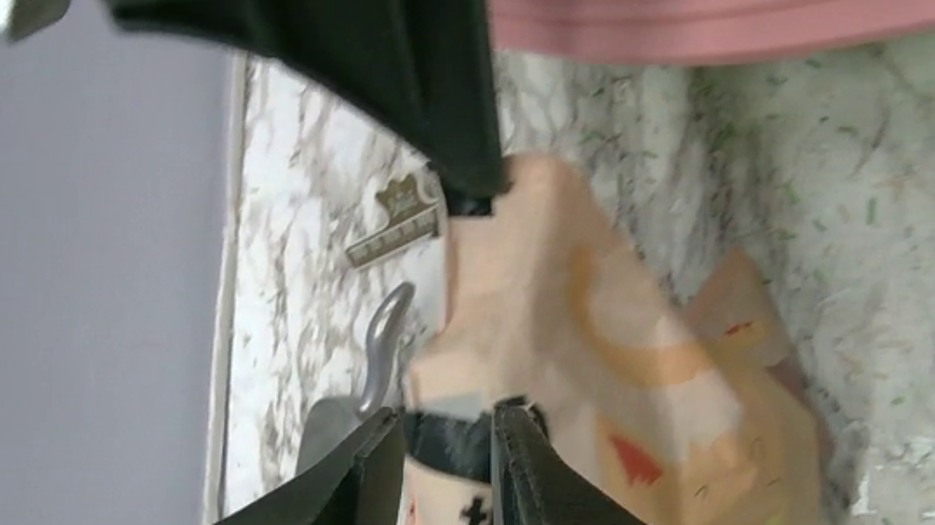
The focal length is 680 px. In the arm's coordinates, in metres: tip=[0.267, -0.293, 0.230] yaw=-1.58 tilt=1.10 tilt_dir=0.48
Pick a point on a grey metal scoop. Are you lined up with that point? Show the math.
Grey metal scoop: at (336, 416)
Spot straight below the gripper: (631, 403)
Gap right in the picture ≈ -0.284 m
Gap up in the picture ≈ -0.026 m
Picture right, in the arm's axes = (cos(yaw), sin(yaw)) = (cos(-1.58), sin(-1.58)) = (-0.009, -1.000)
Picture up, in the arm's axes = (-sin(yaw), cos(yaw)) = (1.000, -0.009)
Move = gap right * picture right + gap up * picture up = -0.284 * (-0.009, -1.000) + (-0.026) * (1.000, -0.009) = (-0.023, 0.284) m
New position = tip + move = (0.267, -0.293) + (-0.023, 0.284) = (0.244, -0.009) m
Length of the move = sqrt((-0.023)^2 + 0.284^2) = 0.285 m
Lined up (within 0.02 m)? 0.285 >= 0.02, so no
